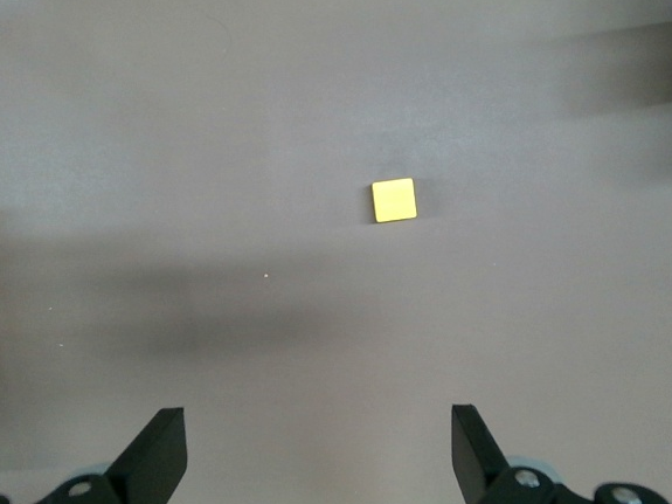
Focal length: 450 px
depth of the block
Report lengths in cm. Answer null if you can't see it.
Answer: 56.7
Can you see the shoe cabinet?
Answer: no
